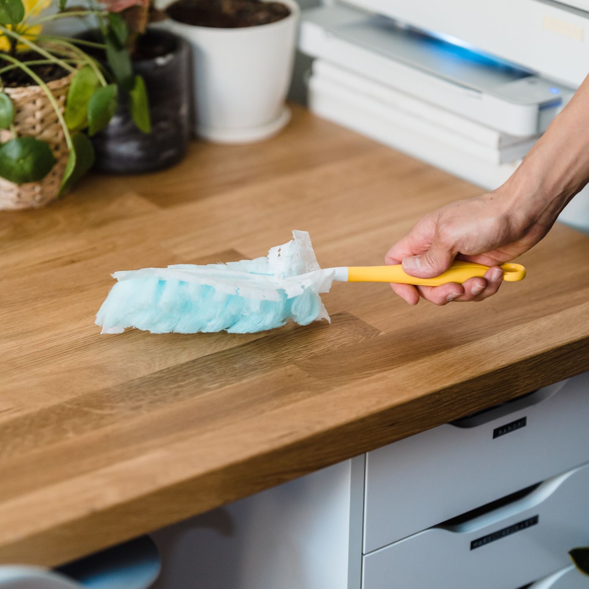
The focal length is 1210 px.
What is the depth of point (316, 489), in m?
0.928
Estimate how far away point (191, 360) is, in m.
0.896
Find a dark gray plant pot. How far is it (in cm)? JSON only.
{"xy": [163, 112], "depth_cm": 116.9}
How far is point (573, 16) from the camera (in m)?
1.045
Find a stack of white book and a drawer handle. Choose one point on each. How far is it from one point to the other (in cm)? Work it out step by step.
Stack of white book: pixel (415, 126), depth ≈ 121.5 cm
Drawer handle: pixel (512, 506), depth ≈ 100.4 cm
Offset across the image ≈ 34.9 cm
Depth offset = 121.5 - 100.4 = 21.1 cm
Distance = sqrt(offset across the image^2 + depth offset^2) = sqrt(34.9^2 + 21.1^2) = 40.8 cm
